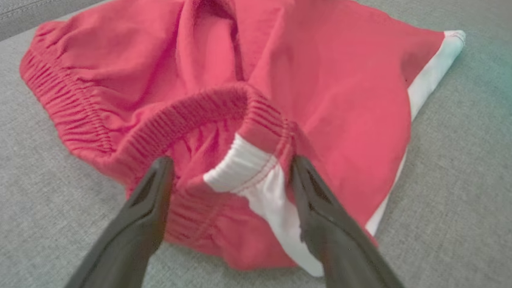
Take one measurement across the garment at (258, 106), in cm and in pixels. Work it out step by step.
True size ≈ 19.1 cm
Endpoints: (72, 18), (398, 172)
Apparent size = √((398 − 72)² + (172 − 18)²) = 361 px
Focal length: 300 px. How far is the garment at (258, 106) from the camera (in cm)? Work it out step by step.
Depth = focal length × true size / apparent size = 300 × 19.1 / 361 = 15.9 cm
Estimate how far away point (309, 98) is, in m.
0.169
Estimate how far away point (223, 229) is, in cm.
11.6
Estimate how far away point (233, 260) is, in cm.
11.7
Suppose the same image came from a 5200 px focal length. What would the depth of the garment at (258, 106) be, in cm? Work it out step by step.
Depth = focal length × true size / apparent size = 5200 × 19.1 / 361 = 275.1 cm
